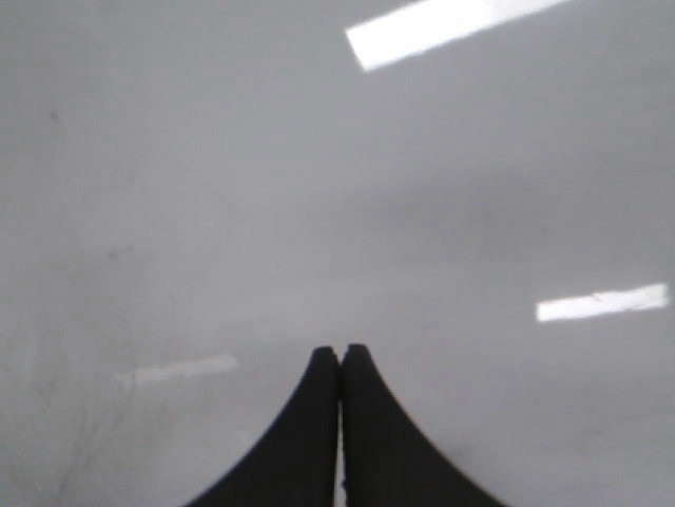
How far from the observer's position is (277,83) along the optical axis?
228mm

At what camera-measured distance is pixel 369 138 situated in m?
0.214

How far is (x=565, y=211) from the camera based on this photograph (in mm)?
193

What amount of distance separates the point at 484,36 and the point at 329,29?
64mm

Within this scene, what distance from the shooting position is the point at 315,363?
0.336 feet

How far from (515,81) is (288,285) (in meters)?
0.123

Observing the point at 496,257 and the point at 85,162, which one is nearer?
the point at 496,257

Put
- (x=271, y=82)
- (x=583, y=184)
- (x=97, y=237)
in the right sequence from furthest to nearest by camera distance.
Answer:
(x=97, y=237) > (x=271, y=82) > (x=583, y=184)

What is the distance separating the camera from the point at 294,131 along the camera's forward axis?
0.225 metres

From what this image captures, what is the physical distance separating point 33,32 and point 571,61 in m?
0.263

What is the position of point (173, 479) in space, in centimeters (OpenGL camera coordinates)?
(-7.7, -10.8, -23.9)

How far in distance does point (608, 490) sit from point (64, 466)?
9.60 inches

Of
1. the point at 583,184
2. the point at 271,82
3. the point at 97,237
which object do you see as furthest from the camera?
the point at 97,237

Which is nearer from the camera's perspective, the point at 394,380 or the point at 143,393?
the point at 394,380

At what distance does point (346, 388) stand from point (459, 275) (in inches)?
4.75

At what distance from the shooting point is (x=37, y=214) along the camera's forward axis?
26.7cm

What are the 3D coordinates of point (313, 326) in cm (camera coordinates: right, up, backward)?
(-1.2, -3.6, -22.1)

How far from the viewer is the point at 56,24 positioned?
0.878 feet

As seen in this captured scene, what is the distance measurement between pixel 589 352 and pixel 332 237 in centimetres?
10.7

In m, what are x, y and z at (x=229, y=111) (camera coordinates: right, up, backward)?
(-0.051, 0.059, -0.235)

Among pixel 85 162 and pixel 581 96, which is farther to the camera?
pixel 85 162

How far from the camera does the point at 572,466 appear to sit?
0.192 meters

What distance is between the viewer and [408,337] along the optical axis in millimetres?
209
